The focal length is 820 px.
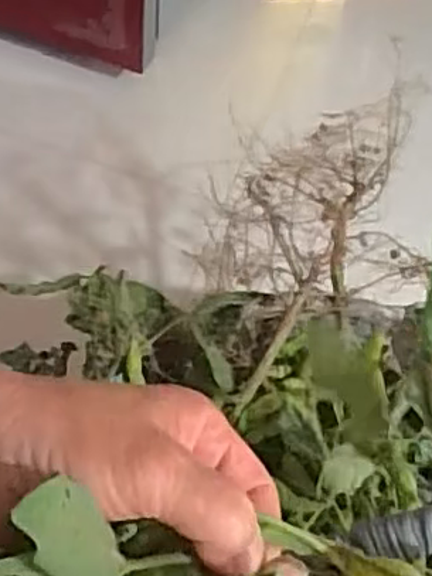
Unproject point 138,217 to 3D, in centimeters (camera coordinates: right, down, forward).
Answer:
(-8.5, -7.7, 88.2)

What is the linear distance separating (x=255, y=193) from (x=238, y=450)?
1.192 ft

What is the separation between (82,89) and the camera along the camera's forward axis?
0.983 metres

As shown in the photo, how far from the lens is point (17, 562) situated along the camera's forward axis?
0.778 feet

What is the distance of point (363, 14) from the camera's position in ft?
3.792

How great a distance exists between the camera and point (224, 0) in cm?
116.2

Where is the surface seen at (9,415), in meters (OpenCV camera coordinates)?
(-0.066, 0.041, 0.260)

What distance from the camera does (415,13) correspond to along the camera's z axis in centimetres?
116.3

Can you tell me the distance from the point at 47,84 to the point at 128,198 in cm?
19.5

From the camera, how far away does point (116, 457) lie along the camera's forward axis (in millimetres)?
253

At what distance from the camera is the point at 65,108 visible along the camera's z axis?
960mm

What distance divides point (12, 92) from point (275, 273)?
48.3cm

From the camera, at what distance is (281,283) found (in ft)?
2.147

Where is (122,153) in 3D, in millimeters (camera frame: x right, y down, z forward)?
(-108, -155, 929)

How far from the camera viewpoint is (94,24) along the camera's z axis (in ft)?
3.108
